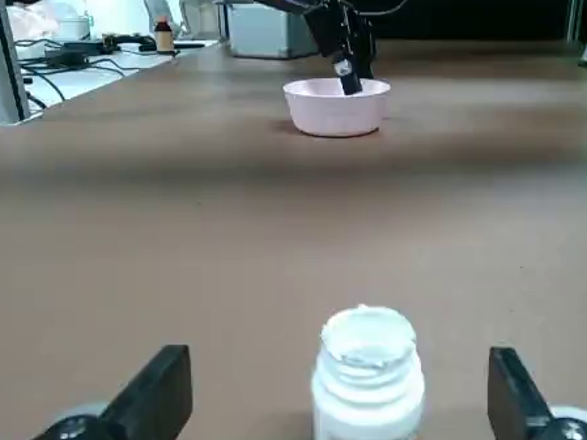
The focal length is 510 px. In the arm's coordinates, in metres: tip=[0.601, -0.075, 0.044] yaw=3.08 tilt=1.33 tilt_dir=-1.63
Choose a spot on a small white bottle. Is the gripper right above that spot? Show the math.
Small white bottle: at (365, 400)
Where the gripper would land: (344, 354)
Offset right in the picture: about 0.007 m
Offset up in the picture: about -0.018 m
Picture right, in the arm's axes = (cos(yaw), sin(yaw)) = (cos(3.08), sin(3.08)) = (-0.998, 0.062)
Picture up, in the arm's axes = (-sin(yaw), cos(yaw)) = (-0.062, -0.998)
Move = offset right * picture right + offset up * picture up = 0.007 * (-0.998, 0.062) + (-0.018) * (-0.062, -0.998) = (-0.006, 0.018) m
Goal = tip + move = (0.601, -0.075) + (-0.006, 0.018) = (0.595, -0.057) m
Distance to move = sqrt((-0.006)^2 + 0.018^2) = 0.019 m
Lined up (within 0.02 m)? 0.019 < 0.02, so yes
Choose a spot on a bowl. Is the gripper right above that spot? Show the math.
Bowl: at (337, 106)
Where the gripper would land: (344, 354)
Offset right in the picture: about -0.030 m
Offset up in the picture: about 0.393 m
Picture right, in the arm's axes = (cos(yaw), sin(yaw)) = (cos(3.08), sin(3.08)) = (-0.998, 0.062)
Picture up, in the arm's axes = (-sin(yaw), cos(yaw)) = (-0.062, -0.998)
Move = offset right * picture right + offset up * picture up = -0.030 * (-0.998, 0.062) + 0.393 * (-0.062, -0.998) = (0.006, -0.394) m
Goal = tip + move = (0.601, -0.075) + (0.006, -0.394) = (0.607, -0.469) m
Distance to move = sqrt(0.006^2 + (-0.394)^2) = 0.394 m
Lined up (within 0.02 m)? 0.394 >= 0.02, so no
